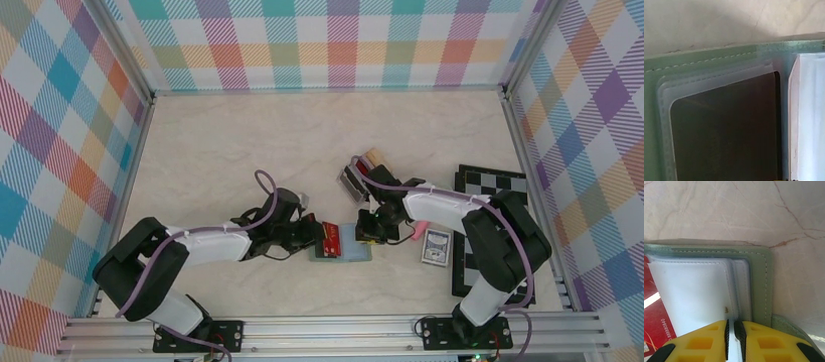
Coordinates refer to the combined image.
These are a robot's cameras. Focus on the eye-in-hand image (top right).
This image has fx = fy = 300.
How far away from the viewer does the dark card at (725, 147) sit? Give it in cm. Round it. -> Maybe 10 cm.
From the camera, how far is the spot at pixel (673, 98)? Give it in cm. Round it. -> 9 cm or so.
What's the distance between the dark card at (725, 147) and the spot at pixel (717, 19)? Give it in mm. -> ~45 mm
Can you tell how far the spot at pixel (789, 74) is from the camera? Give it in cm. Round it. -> About 12 cm.
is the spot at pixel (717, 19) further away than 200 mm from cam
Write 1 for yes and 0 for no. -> 0
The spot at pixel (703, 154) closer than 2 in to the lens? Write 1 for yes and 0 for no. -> 0
